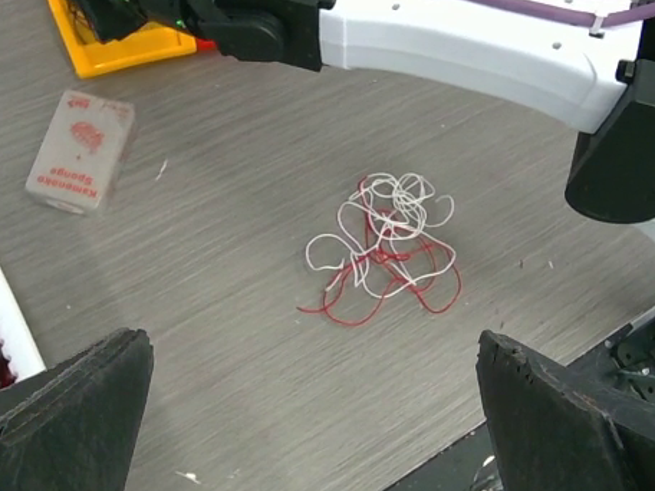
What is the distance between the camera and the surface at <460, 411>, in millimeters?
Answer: It's about 543mm away.
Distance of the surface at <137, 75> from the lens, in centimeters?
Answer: That's 59.2cm.
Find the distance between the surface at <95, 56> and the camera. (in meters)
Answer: Somewhere near 0.549m.
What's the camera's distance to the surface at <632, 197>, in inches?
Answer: Estimated at 14.2in.
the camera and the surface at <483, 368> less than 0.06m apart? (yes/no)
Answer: No.
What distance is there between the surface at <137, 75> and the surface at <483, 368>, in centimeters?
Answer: About 54.8cm, straight-line.
